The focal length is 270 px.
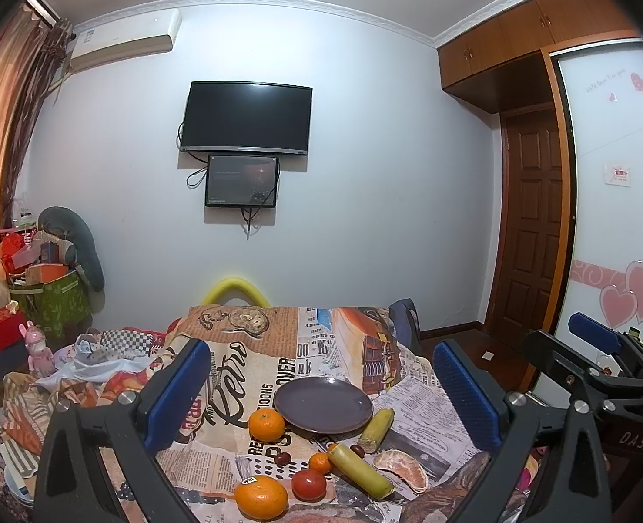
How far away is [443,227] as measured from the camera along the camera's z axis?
188.2 cm

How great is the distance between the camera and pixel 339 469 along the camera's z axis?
297 mm

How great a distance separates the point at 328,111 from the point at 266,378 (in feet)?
5.003

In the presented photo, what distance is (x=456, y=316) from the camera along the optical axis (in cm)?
211.2

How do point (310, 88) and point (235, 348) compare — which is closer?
point (235, 348)

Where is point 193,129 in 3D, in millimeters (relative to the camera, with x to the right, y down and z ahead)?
(-703, -722, 1221)

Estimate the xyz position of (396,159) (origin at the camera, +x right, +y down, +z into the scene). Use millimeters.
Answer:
(503, -692, 1670)

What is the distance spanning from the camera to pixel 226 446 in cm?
34.1

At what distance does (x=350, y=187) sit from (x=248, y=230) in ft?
2.199

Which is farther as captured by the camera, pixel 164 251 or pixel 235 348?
pixel 164 251

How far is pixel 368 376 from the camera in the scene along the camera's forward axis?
60.2 centimetres

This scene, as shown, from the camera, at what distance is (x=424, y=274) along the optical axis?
1.906 m

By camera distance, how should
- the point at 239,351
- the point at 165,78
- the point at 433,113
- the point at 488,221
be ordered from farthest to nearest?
the point at 488,221
the point at 433,113
the point at 165,78
the point at 239,351

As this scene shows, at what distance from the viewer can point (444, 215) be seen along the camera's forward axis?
186.6 cm

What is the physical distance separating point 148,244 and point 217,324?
978 millimetres

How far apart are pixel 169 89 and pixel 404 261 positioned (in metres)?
1.948

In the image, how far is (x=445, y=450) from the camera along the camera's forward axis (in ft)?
1.123
